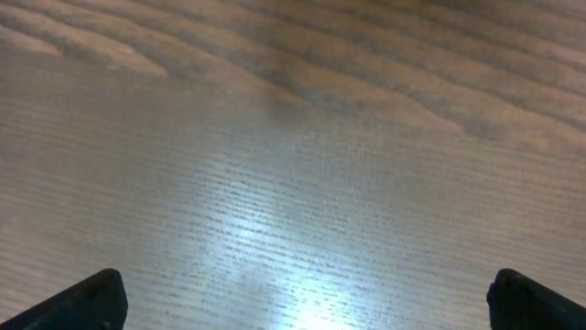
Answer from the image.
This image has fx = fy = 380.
How far off is point <506, 158> from whoever took this picture in cm? Leave out the unit.
19.9
need distance point <93, 147> to point <230, 201>
Use cm. Leave out the unit.
8.3
What depth would a depth sensor at the camera report for point <63, 18> in cm? Leave out the unit.
20.4
What's the depth of point <354, 176> in this frame in cm? Leave out the unit.
20.8
Less than 9.7 cm from the camera: is that where point <93, 147> is?
no
Estimate how far from the lens point <230, 201> is. Use cm. Leave out the unit.
21.6
Are the camera and point <252, 77> separated by more than 10 cm?
yes
I want to know how far point <456, 177> is from point <63, 18>. Use cm. Leave out the unit.
22.9
